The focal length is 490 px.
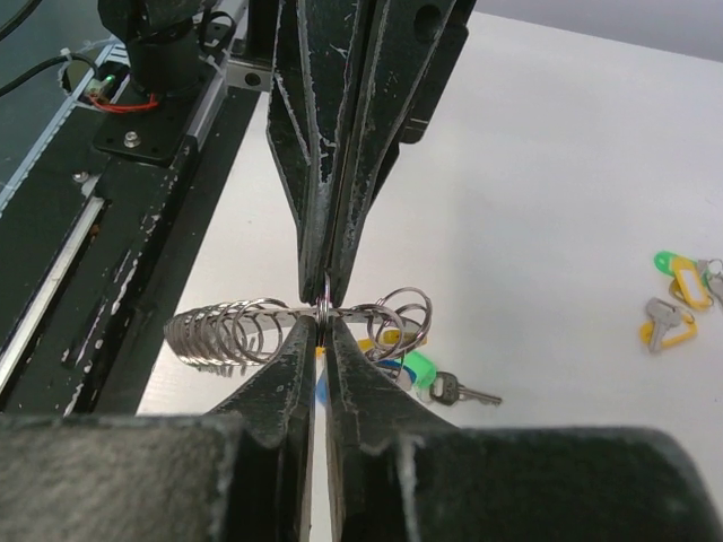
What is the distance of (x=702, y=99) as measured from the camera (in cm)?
57.0

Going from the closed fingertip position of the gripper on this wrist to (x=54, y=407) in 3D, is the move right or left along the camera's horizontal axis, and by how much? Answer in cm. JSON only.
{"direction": "left", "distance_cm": 18.6}

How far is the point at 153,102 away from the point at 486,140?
12.51 inches

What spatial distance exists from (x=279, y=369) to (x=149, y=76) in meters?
0.405

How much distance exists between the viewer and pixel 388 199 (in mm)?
431

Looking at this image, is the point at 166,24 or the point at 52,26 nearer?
the point at 166,24

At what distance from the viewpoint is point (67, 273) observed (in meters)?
0.347

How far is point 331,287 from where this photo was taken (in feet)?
0.454

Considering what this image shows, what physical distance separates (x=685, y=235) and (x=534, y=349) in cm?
20.5

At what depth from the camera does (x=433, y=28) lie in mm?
129

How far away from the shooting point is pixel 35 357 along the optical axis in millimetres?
313

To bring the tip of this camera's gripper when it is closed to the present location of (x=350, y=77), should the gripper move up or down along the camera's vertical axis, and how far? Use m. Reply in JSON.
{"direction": "up", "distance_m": 0.069}

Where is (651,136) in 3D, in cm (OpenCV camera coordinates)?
(30.1, -14.1, 52.6)

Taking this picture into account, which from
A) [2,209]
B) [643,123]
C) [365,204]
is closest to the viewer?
[365,204]

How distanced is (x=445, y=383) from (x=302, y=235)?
23.5cm

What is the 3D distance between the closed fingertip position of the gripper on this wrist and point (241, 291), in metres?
0.230

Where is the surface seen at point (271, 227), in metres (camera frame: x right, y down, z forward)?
(-0.075, -0.036, 0.398)

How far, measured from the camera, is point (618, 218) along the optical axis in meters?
0.460

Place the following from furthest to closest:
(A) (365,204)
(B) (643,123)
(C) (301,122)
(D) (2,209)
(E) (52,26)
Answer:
(B) (643,123), (E) (52,26), (D) (2,209), (C) (301,122), (A) (365,204)

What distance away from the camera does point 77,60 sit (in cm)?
45.5

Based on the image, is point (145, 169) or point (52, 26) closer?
point (145, 169)

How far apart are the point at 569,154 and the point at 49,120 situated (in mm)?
492

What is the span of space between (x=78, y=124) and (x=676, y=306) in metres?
0.533

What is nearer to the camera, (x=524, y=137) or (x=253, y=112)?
(x=253, y=112)

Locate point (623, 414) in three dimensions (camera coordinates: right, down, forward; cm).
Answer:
(18.8, 10.4, 36.2)

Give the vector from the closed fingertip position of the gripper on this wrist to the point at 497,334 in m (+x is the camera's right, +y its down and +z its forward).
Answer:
(0.116, 0.032, 0.231)

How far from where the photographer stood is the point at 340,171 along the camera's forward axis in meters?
0.133
